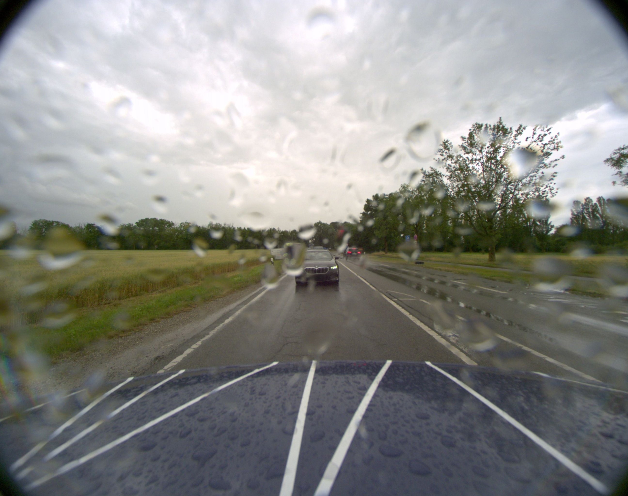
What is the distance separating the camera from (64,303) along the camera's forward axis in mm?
6523

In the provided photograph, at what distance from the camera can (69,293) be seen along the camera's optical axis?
259 inches

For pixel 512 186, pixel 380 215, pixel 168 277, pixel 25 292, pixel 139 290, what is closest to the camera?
pixel 25 292

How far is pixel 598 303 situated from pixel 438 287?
4415 millimetres

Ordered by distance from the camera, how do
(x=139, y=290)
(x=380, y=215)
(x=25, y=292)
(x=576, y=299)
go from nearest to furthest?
(x=25, y=292)
(x=576, y=299)
(x=139, y=290)
(x=380, y=215)

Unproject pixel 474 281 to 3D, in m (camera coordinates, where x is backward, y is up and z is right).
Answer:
(-11.48, -1.59, 8.30)

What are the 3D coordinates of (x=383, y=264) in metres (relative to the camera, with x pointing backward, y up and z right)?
(-22.67, -1.39, 6.98)

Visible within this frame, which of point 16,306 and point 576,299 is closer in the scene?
point 16,306

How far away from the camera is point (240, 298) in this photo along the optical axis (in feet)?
25.0

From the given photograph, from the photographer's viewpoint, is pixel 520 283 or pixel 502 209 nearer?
pixel 520 283

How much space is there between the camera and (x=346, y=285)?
9632 mm

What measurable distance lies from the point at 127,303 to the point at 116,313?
174cm

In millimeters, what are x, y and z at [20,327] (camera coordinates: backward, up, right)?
(-5367, -1881, -7176)

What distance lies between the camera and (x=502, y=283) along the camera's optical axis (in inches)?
469

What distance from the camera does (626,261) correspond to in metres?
12.7

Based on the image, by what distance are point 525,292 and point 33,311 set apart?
15904mm

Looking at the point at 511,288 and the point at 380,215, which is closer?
the point at 511,288

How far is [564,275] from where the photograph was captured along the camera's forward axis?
14.2 metres

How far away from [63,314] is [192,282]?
5.95 metres

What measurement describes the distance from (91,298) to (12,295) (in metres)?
1.52

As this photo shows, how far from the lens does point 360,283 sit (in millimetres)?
9867

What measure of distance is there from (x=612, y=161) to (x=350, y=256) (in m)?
19.4

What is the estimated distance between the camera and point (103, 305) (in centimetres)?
739
